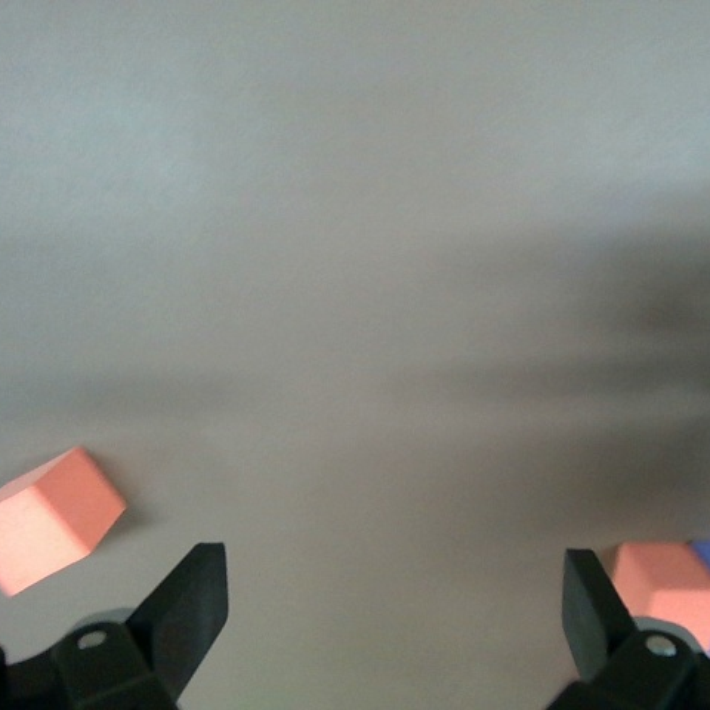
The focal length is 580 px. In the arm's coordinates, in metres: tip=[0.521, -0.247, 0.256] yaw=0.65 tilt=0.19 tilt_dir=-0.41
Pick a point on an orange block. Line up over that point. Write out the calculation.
Orange block: pixel (48, 518)
Going straight down, the gripper lands at: (382, 355)
Offset right in the image ≈ -0.222 m
Offset up in the image ≈ -0.085 m
Image right, in the arm's axes = (cos(yaw), sin(yaw)) = (cos(0.65), sin(0.65)) = (0.796, 0.605)
Image up, in the arm's axes = (-sin(yaw), cos(yaw)) = (-0.605, 0.796)
Move = offset right × image right + offset up × image up = -0.222 × (0.796, 0.605) + (-0.085) × (-0.605, 0.796) = (-0.125, -0.202) m
Target = tip + move = (0.521, -0.247) + (-0.125, -0.202) = (0.396, -0.449) m
Length of the move = √((-0.125)² + (-0.202)²) = 0.238 m
Already lined up (within 0.02 m)? 0.238 ≥ 0.02, so no
